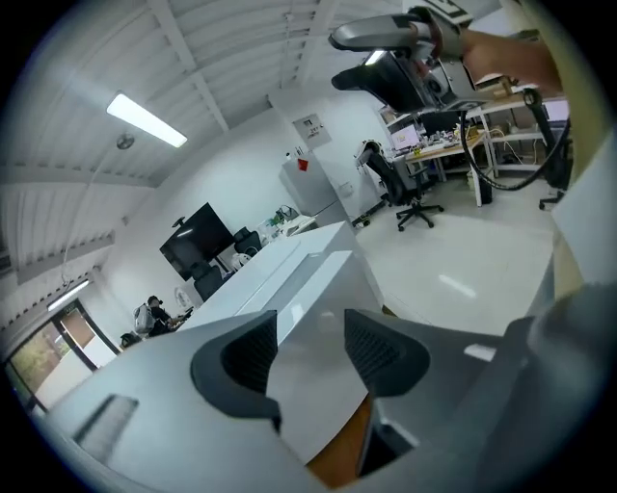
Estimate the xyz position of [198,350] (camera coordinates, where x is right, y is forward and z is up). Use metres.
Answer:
(-0.046, 0.043, -0.044)

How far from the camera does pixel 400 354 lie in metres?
0.046

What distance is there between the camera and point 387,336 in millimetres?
55

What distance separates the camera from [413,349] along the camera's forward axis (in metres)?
0.043

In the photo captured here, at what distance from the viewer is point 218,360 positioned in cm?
3.8

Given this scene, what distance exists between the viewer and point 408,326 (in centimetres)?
5.5

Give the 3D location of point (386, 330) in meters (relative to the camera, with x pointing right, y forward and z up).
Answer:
(0.036, 0.058, -0.041)

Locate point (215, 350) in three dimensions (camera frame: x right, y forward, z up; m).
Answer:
(-0.036, 0.042, -0.041)

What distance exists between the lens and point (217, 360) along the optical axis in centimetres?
3.8

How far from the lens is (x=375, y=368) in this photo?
6.0 centimetres

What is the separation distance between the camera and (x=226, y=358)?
0.043 meters

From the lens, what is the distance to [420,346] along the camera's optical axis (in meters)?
0.041
